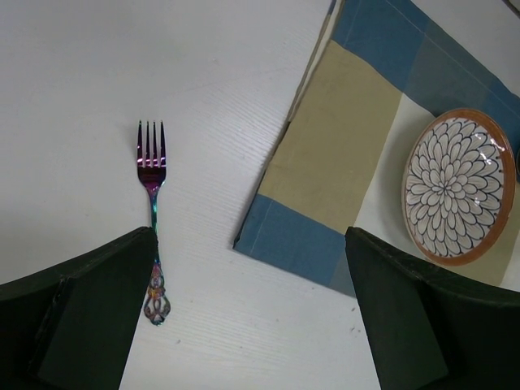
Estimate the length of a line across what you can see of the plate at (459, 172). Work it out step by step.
True span ~ 20.4 cm
Opposite edges: (446, 264), (471, 109)
Span in the image = sqrt((471 - 446)**2 + (264 - 109)**2) = 157 px
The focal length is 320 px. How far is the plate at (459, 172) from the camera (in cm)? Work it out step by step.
Distance from the camera = focal length * true span / span in the image = 320 * 20.4 / 157 = 41.6 cm
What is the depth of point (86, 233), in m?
0.292
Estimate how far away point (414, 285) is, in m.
0.084
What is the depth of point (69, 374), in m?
0.084
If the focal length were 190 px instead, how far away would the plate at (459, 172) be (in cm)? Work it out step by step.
Distance from the camera = focal length * true span / span in the image = 190 * 20.4 / 157 = 24.7 cm
